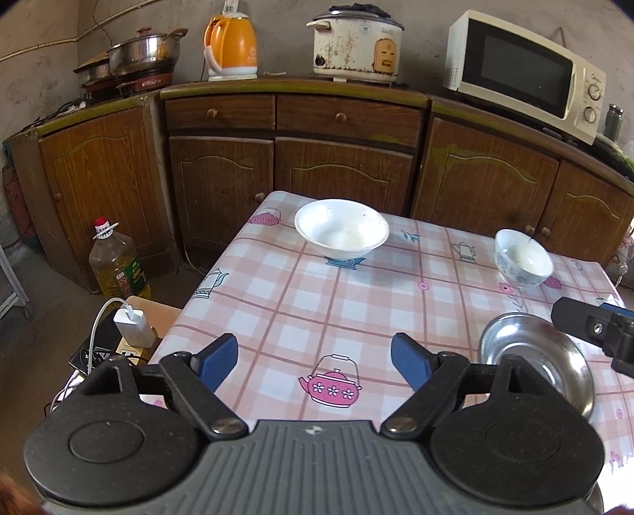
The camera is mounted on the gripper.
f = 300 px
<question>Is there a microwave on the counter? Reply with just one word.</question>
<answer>Yes</answer>
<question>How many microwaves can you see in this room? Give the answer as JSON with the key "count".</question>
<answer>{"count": 1}</answer>
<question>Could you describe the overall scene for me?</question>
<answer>This is a kitchen with dark wooden cabinets along a grey wall, with cookware and appliances on the counter. In front is a table covered with a pink and white checked cloth, holding several bowls. Dark gripper parts fill the lower part of the view.</answer>
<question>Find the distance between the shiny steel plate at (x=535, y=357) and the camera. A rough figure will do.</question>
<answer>Around 33 cm</answer>
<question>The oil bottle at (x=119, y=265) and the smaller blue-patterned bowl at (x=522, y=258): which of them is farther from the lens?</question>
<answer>The oil bottle</answer>
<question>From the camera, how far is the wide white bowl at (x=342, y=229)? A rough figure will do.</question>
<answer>Around 52 cm</answer>
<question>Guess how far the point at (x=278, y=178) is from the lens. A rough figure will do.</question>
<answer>Around 80 cm</answer>
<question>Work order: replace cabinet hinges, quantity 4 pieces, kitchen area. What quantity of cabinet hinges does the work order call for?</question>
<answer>The work order calls for 4 pieces.</answer>
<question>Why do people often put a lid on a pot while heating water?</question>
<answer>A lid keeps the heat in, so the water boils sooner.</answer>
